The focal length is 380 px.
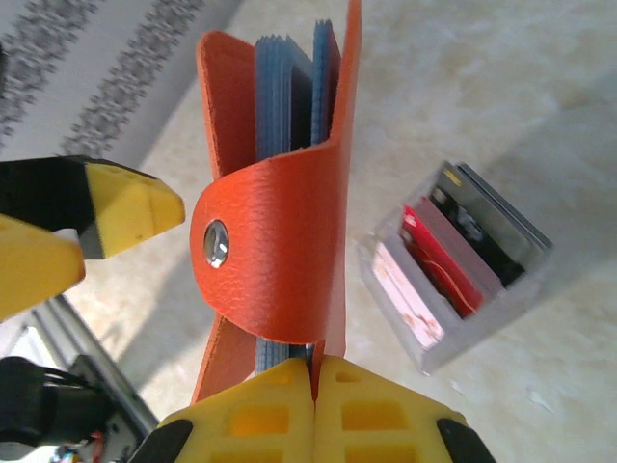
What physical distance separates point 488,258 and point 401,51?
0.303 metres

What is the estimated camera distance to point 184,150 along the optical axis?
61.7cm

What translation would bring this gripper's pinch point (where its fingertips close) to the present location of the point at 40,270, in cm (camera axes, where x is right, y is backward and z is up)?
(-9.1, -3.2, 2.4)

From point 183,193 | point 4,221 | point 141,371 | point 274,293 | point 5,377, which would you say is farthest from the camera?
point 183,193

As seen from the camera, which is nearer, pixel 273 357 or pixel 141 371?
pixel 273 357

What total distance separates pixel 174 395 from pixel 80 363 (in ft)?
0.634

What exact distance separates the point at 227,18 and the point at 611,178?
759 millimetres

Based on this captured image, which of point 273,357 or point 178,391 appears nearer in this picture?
point 273,357

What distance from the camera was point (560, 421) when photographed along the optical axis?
240 millimetres

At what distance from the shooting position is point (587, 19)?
338 mm

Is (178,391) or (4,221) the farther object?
(178,391)

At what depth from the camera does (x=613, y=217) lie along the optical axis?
268 mm

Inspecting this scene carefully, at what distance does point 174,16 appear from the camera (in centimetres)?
70.6

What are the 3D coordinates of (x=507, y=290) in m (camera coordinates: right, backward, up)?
(0.124, -0.234, -0.034)

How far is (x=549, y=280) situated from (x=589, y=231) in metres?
0.045

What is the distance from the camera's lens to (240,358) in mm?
108

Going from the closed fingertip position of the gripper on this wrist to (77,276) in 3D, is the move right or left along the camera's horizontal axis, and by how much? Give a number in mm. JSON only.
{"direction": "left", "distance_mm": 83}

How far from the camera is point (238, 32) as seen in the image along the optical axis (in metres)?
0.684

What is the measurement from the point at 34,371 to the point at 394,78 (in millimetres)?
510

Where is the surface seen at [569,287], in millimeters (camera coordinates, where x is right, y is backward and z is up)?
(185, -266, -37)

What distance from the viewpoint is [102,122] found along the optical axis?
0.672 metres

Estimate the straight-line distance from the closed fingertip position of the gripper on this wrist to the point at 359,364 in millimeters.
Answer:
247

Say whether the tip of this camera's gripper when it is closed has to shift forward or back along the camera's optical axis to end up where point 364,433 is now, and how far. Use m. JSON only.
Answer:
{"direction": "back", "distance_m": 0.033}

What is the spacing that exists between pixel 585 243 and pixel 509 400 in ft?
0.410

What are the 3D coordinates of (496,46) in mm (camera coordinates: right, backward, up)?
(189, -378, 190)

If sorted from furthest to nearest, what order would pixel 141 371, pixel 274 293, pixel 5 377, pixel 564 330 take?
pixel 141 371, pixel 5 377, pixel 564 330, pixel 274 293

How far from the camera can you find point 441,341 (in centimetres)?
25.5
